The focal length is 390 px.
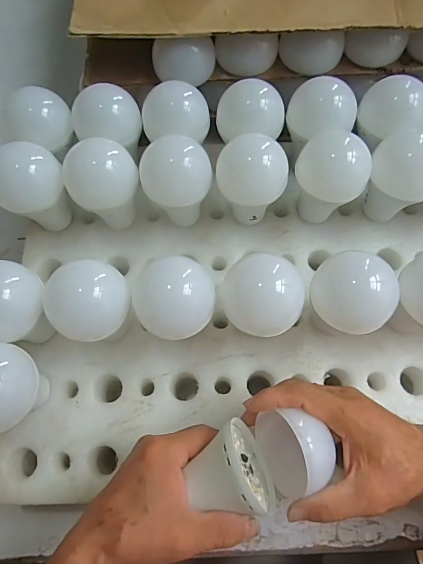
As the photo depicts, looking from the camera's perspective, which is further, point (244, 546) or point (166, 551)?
point (244, 546)

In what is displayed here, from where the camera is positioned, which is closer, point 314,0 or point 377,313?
point 377,313

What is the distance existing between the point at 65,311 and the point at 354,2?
0.39m

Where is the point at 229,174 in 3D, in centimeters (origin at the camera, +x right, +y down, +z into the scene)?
(1.6, -9.7, 35.2)

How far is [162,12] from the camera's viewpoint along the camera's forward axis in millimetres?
377

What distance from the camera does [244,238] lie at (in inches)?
16.38

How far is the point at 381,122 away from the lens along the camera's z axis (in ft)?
1.23

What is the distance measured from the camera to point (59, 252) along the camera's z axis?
411 millimetres

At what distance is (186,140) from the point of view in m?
0.36

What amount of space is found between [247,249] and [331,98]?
0.537 feet

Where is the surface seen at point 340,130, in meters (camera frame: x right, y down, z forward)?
(0.120, -0.141, 0.365)

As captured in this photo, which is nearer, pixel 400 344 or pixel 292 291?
pixel 292 291

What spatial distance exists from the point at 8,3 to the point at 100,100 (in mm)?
482

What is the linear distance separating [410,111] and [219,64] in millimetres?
197

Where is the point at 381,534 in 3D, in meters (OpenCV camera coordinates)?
(0.163, 0.243, 0.376)

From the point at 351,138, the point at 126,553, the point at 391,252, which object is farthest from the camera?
the point at 391,252

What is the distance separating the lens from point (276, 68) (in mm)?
413

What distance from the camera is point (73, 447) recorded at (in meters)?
0.34

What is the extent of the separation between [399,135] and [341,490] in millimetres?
306

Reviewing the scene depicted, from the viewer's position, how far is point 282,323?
12.07 inches

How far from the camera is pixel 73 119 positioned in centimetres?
38.0

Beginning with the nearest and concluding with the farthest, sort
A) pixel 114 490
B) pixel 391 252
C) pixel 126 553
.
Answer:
pixel 126 553 → pixel 114 490 → pixel 391 252

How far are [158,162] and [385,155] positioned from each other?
0.20 meters
